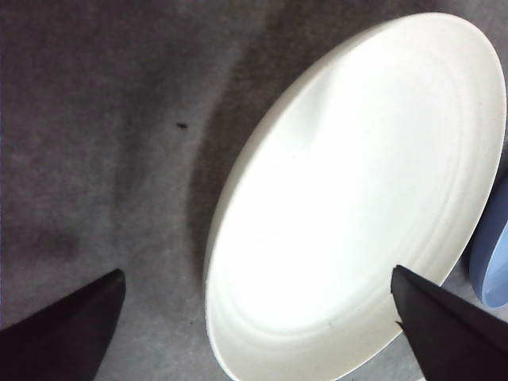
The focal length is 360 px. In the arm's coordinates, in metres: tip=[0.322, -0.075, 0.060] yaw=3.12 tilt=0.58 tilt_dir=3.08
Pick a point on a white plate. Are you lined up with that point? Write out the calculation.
White plate: pixel (363, 174)
Spot straight below the gripper: (208, 228)
Gap right in the picture ≈ 0.094 m
Gap up in the picture ≈ 0.008 m
Picture right, in the arm's axes = (cos(yaw), sin(yaw)) = (cos(3.12), sin(3.12)) = (-1.000, 0.022)
Picture up, in the arm's axes = (-sin(yaw), cos(yaw)) = (-0.022, -1.000)
Move = gap right * picture right + gap up * picture up = 0.094 * (-1.000, 0.022) + 0.008 * (-0.022, -1.000) = (-0.094, -0.006) m
Target = tip + move = (0.322, -0.075) + (-0.094, -0.006) = (0.228, -0.081) m
Distance to move = sqrt((-0.094)^2 + (-0.006)^2) = 0.094 m
Lined up (within 0.02 m)? 0.094 >= 0.02, so no
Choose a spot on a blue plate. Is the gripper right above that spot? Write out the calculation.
Blue plate: pixel (489, 253)
Spot straight below the gripper: (208, 228)
Gap right in the picture ≈ 0.238 m
Gap up in the picture ≈ -0.085 m
Picture right, in the arm's axes = (cos(yaw), sin(yaw)) = (cos(3.12), sin(3.12)) = (-1.000, 0.022)
Picture up, in the arm's axes = (-sin(yaw), cos(yaw)) = (-0.022, -1.000)
Move = gap right * picture right + gap up * picture up = 0.238 * (-1.000, 0.022) + (-0.085) * (-0.022, -1.000) = (-0.236, 0.090) m
Target = tip + move = (0.322, -0.075) + (-0.236, 0.090) = (0.086, 0.015) m
Distance to move = sqrt((-0.236)^2 + 0.090^2) = 0.253 m
Lined up (within 0.02 m)? 0.253 >= 0.02, so no
